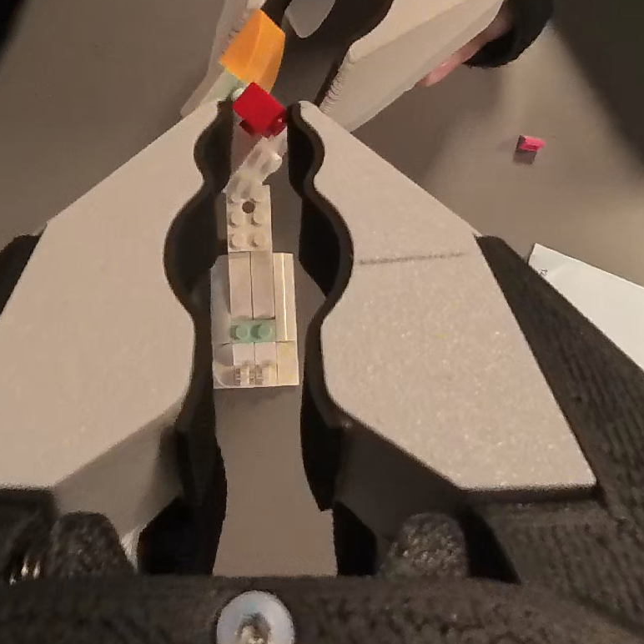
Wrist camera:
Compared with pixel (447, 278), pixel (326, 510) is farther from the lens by 17cm.
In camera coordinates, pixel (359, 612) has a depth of 6cm.
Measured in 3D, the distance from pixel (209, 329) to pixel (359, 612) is 21cm.
